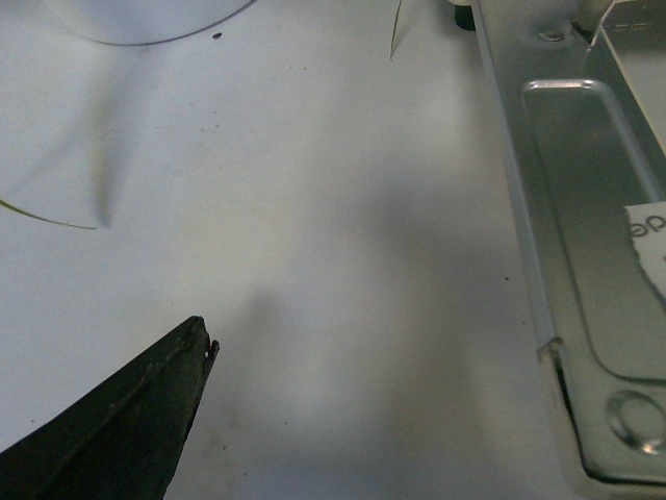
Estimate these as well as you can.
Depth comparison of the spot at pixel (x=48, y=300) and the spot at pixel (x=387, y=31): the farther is the spot at pixel (x=387, y=31).
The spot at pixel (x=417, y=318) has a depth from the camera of 13cm.
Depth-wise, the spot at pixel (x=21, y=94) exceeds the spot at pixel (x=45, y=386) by 7cm.
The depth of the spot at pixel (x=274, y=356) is 13cm.
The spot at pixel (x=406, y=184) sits 15cm from the camera.
